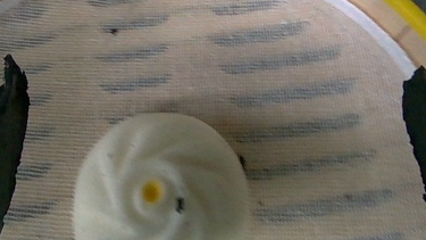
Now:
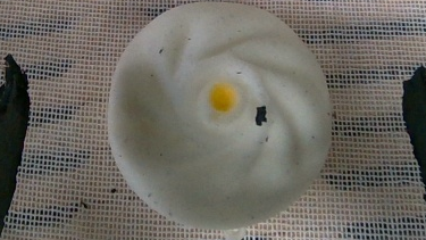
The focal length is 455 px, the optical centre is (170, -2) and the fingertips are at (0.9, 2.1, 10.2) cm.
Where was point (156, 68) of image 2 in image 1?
[106, 169]
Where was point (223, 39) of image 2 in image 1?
[156, 145]
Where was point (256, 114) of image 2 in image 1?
[176, 204]
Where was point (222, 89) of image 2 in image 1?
[152, 185]
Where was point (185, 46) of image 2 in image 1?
[128, 151]
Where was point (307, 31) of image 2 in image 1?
[239, 132]
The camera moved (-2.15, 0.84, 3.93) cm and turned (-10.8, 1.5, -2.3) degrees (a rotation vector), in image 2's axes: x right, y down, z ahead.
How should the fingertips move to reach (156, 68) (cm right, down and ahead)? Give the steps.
Match in image 1: (106, 169)
Lens distortion: small
Without the rotation = (106, 169) rotated by (10.8, -1.5, 2.3) degrees = (92, 74)
Disparity in x = 92 - 156 = -64 px
Pixels from centre = 92 - 170 = -78 px
Depth = (focal length * move right - pixels from centre * move ahead) / disparity = (455 * (-2.15) - (-78) * 3.93) / (-64) = (-978.25 - (-306.54)) / (-64) = -671.71 / (-64) = 10.5 cm
Right of the camera = (x - centre x) * depth / focal length = (156 - 170) * 10.5 / 455 = -0.3 cm
Down from the camera = (y - centre y) * depth / focal length = (68 - (-2)) * 10.5 / 455 = 1.6 cm
From the fingertips = (right, down, depth) - fingertips = (-0.3, 1.6, 10.5) - (0.9, 2.1, 10.2) = (-1.2, -0.5, 0.3) cm
Between the fingers? maybe
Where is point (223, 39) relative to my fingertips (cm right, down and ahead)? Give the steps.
Match in image 1: (156, 145)
Lens distortion: small
Without the rotation = (156, 145) rotated by (10.8, -1.5, 2.3) degrees = (141, 54)
Disparity in x = 141 - 223 = -82 px
Pixels from centre = 141 - 170 = -29 px
Depth = (focal length * move right - pixels from centre * move ahead) / disparity = (455 * (-2.15) - (-29) * 3.93) / (-82) = (-978.25 - (-113.97)) / (-82) = -864.28 / (-82) = 10.5 cm
Right of the camera = (x - centre x) * depth / focal length = (223 - 170) * 10.5 / 455 = 1.2 cm
Down from the camera = (y - centre y) * depth / focal length = (39 - (-2)) * 10.5 / 455 = 0.9 cm
From the fingertips = (right, down, depth) - fingertips = (1.2, 0.9, 10.5) - (0.9, 2.1, 10.2) = (0.3, -1.2, 0.3) cm
Between the fingers? maybe
